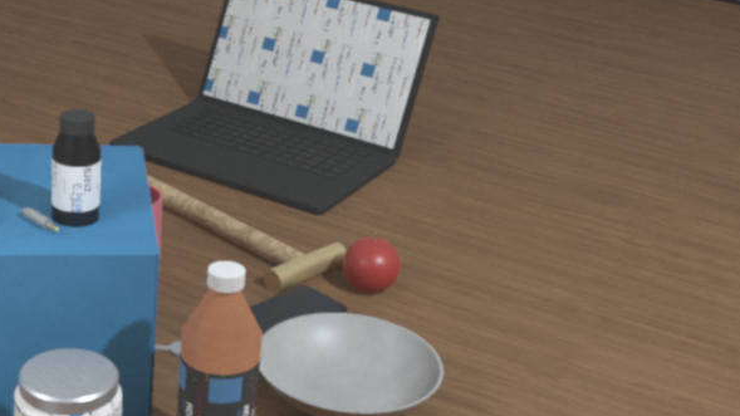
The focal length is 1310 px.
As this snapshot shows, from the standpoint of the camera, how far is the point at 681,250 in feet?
5.422

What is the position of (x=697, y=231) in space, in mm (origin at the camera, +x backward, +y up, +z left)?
(-1711, -31, -423)

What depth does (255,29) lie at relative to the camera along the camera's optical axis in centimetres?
188.8

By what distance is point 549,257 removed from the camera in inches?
62.74

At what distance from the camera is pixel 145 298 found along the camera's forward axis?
1.135 m

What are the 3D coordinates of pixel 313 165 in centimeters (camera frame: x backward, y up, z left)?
(-173.7, 5.7, 7.5)

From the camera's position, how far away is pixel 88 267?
1.110 metres

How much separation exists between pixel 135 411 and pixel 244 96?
0.788 meters

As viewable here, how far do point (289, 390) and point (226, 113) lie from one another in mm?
712

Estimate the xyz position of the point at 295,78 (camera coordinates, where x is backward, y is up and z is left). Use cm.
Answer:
(-186.0, 18.4, 10.6)

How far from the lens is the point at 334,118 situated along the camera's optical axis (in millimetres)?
1835

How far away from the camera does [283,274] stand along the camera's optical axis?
1.425 meters

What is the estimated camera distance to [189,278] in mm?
1441

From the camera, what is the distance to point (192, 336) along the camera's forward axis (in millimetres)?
1057

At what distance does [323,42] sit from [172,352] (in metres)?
0.684
